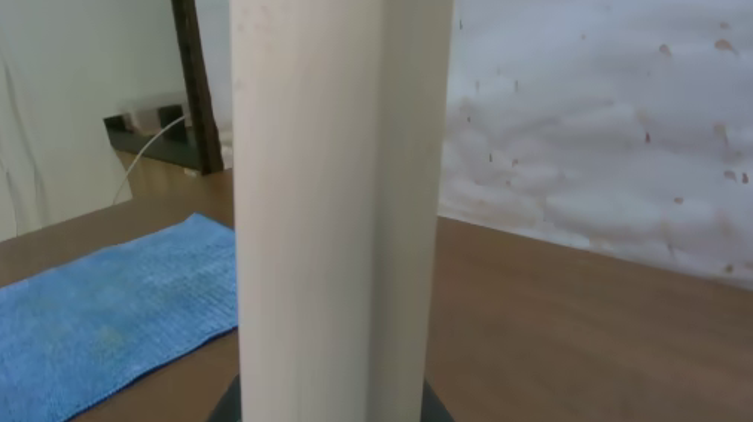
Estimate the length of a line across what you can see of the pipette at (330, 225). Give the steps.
Actual span ≈ 2.5 cm
Endpoints: (235, 225), (436, 225)
Apparent span = 436 − 235 = 201 px
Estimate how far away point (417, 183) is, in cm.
5.8
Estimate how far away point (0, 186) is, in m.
1.587
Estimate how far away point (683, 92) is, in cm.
38.1
